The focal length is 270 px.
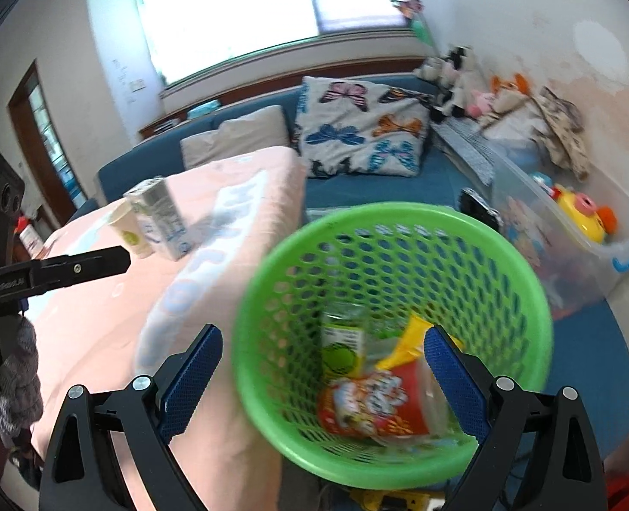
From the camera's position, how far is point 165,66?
1.57 m

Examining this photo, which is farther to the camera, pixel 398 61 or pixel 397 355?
pixel 398 61

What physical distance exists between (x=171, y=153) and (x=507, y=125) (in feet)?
5.19

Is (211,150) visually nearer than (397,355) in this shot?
No

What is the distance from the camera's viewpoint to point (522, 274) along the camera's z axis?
0.596ft

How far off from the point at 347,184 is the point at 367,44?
51.16 inches

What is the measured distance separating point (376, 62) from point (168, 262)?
4.942 feet

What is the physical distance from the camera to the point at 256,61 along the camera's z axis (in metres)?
1.53

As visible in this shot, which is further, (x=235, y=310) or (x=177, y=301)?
(x=177, y=301)

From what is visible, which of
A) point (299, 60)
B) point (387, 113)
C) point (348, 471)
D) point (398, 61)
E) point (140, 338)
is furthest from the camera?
point (299, 60)

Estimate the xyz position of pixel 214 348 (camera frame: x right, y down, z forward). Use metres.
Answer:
(-0.044, 0.040, 0.105)

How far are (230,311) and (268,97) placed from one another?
124.2 centimetres

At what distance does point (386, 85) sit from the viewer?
3.229ft

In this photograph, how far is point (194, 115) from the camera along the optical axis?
4.329ft

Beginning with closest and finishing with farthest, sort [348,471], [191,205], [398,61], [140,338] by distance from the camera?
[348,471], [140,338], [191,205], [398,61]

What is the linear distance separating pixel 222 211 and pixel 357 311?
25.7 centimetres

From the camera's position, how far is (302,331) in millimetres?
302

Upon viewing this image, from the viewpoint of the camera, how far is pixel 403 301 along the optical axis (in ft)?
1.19

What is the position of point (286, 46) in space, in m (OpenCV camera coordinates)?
(-0.215, -1.493, 1.462)

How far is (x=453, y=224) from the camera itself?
251 mm

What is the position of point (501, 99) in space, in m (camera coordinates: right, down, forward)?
(0.623, -0.525, 0.608)

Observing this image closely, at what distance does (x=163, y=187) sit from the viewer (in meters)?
0.29
